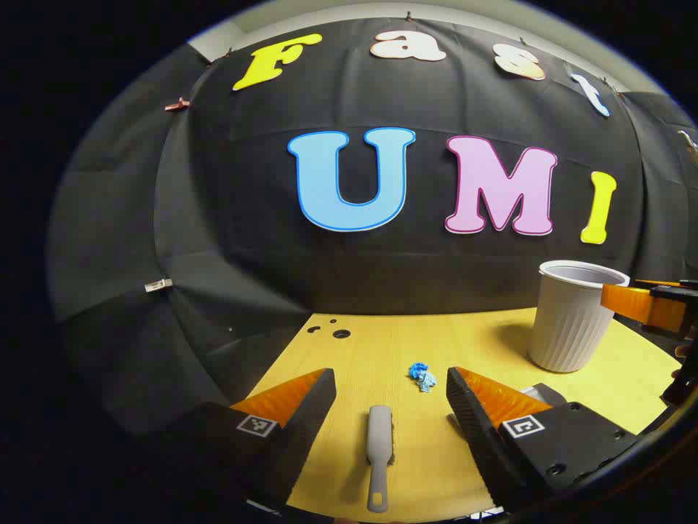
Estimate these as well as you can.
camera to the yellow desktop near column 371, row 342 distance pls
Answer in inches.
Roughly 23.0 in

Work out how far the white ribbed garbage bin near column 574, row 316 is from the camera's viewpoint. Answer in inches.
Roughly 10.4 in

Report the depth value at the surface at column 536, row 338. Answer in inches.
Roughly 14.0 in

Tell me how far into the scene the surface at column 529, row 201 sits, measured from the camera. Answer in inches.
Roughly 18.8 in

Can you tell how far the surface at column 501, row 287 is from the camera (inches)?
Roughly 23.3 in

